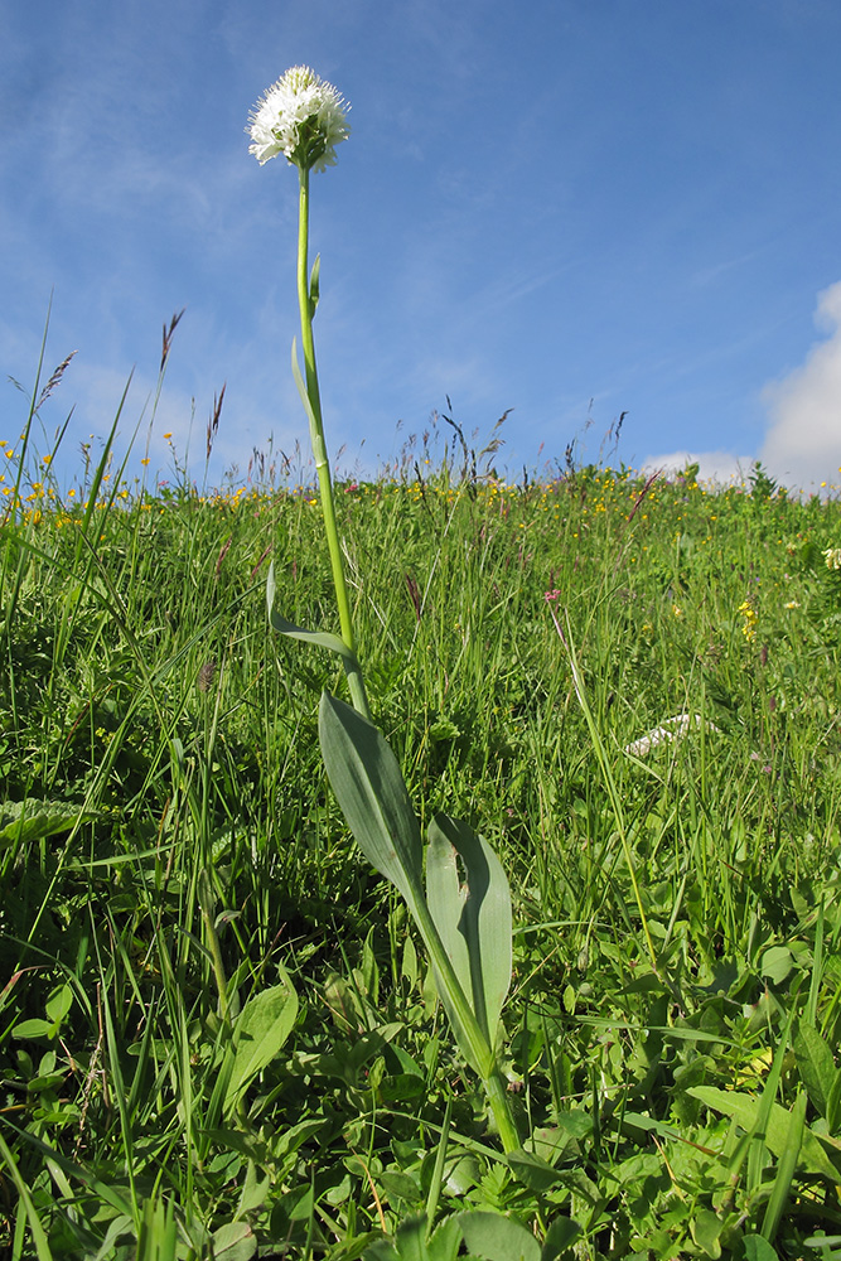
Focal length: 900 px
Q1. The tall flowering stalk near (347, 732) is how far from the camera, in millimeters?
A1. 322 mm.

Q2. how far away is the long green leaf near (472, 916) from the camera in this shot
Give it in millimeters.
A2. 350 mm.

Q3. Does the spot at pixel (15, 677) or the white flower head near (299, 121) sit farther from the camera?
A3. The spot at pixel (15, 677).

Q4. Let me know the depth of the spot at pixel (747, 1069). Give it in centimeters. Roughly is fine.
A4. 35 cm.

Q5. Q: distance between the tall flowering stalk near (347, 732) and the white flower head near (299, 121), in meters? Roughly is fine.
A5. 0.26 m.

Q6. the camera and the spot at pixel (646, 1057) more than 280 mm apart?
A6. Yes.

